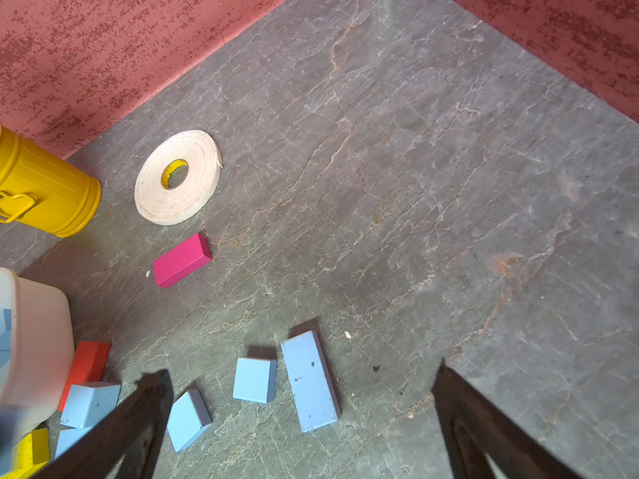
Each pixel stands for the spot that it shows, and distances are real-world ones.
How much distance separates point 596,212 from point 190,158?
387 millimetres

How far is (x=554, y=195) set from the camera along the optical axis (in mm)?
222

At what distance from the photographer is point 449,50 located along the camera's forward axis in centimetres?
29.2

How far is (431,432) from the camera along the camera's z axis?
19.1 centimetres

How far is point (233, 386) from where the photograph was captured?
0.758ft

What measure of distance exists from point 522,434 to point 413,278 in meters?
0.158

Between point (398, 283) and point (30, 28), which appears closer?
point (398, 283)

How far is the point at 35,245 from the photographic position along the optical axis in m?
0.359

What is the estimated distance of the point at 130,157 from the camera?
37.0 centimetres

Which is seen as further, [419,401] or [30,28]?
[30,28]

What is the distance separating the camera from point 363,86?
30.5cm

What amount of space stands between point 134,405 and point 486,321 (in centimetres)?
21.7

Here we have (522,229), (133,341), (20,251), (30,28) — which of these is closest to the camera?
(522,229)

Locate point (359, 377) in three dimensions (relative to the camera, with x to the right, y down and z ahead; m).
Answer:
(0.030, 0.099, 0.212)

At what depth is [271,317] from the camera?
0.243 meters

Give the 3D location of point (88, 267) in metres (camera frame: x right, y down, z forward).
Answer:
(-0.293, 0.033, 0.319)

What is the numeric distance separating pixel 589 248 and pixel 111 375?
16.80 inches

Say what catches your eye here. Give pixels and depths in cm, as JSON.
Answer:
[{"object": "yellow pencil tin", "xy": [33, 186], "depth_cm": 28.4}, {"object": "pink block", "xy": [181, 260], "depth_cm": 27.1}, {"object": "long blue block", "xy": [309, 382], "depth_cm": 20.5}, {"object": "red block", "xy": [87, 368], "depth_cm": 25.5}, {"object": "tape roll", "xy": [177, 202], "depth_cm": 30.5}]
